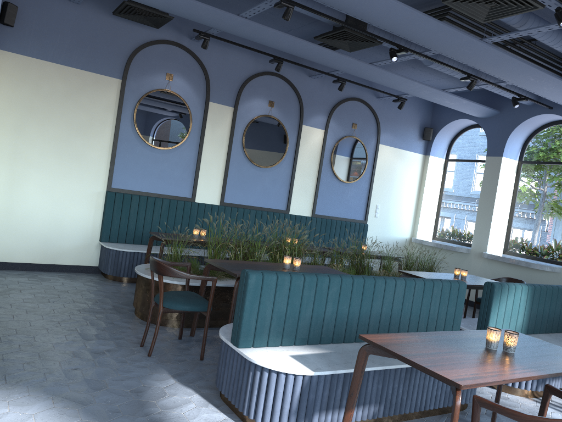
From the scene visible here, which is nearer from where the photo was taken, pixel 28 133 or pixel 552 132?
pixel 28 133

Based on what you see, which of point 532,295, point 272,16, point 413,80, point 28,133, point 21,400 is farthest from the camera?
point 413,80

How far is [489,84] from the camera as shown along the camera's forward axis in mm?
6934

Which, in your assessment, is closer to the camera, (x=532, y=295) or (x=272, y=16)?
(x=532, y=295)

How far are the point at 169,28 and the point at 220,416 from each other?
5.56 m

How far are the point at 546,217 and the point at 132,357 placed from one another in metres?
7.18

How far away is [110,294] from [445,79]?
6579 millimetres

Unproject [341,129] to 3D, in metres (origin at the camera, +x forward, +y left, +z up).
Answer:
(8.70, -1.08, 1.46)

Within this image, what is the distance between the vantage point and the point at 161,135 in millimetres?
6995

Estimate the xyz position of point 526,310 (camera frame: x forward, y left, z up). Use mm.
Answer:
(4795, -2414, -981)

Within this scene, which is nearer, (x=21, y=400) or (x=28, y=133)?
(x=21, y=400)

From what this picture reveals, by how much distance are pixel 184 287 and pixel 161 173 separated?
8.93ft

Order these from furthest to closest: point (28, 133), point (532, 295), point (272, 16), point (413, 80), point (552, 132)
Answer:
point (552, 132) > point (413, 80) > point (272, 16) > point (28, 133) > point (532, 295)

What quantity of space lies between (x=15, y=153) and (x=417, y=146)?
23.3 ft

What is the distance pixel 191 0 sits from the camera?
5.46 metres

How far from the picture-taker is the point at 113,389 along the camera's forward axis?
3.29 m

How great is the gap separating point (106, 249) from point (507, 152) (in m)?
6.78

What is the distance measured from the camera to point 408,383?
134 inches

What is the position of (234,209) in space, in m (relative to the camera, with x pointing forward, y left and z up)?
(7.66, 0.74, 0.02)

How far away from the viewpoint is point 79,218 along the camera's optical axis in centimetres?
655

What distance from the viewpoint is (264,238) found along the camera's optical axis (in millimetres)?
8022

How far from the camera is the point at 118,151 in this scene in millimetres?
6723

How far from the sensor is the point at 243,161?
25.4 ft
